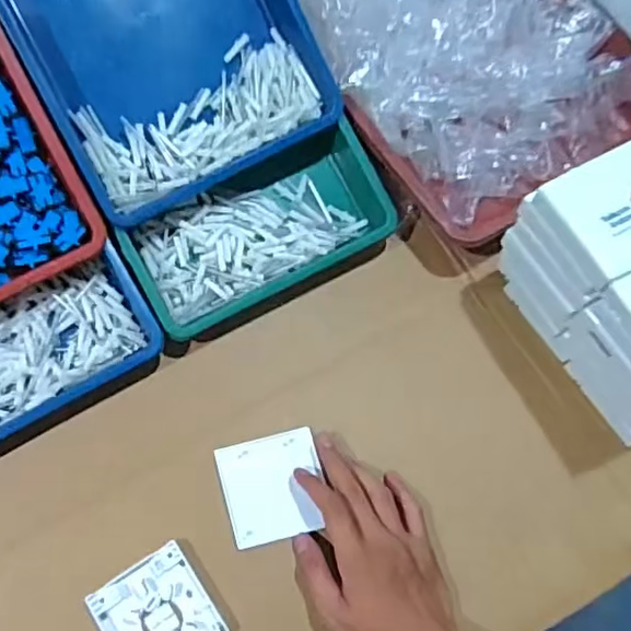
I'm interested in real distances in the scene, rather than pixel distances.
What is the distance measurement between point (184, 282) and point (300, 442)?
6.94 inches

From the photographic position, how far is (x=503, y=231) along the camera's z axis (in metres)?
0.581

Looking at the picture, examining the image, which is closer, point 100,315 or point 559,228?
point 559,228

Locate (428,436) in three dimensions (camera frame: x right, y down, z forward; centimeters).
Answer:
(9.7, 10.9, 58.9)

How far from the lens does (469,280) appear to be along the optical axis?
0.633m

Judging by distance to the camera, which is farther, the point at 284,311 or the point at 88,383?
the point at 284,311

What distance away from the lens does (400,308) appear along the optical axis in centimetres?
61.9

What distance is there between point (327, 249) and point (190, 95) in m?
0.185

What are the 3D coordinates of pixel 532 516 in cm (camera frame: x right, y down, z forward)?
(17.9, 17.1, 56.8)

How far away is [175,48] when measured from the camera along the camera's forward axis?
0.587 m

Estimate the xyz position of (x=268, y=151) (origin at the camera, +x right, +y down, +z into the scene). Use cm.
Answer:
(-4.5, -14.7, 60.0)

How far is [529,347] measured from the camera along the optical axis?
0.613 metres

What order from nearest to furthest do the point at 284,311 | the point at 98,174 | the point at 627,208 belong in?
1. the point at 627,208
2. the point at 98,174
3. the point at 284,311

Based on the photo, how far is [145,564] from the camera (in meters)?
0.511

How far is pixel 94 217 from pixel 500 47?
1.319 feet

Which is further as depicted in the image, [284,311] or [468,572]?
[284,311]

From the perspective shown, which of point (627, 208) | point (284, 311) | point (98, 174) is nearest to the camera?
point (627, 208)

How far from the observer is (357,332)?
61.6 cm

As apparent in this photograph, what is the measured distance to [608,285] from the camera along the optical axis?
0.490 meters

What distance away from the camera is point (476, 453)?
58.4cm

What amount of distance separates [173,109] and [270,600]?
45.5 cm

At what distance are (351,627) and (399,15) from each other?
1.767 feet

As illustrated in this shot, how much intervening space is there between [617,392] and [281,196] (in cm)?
32.6
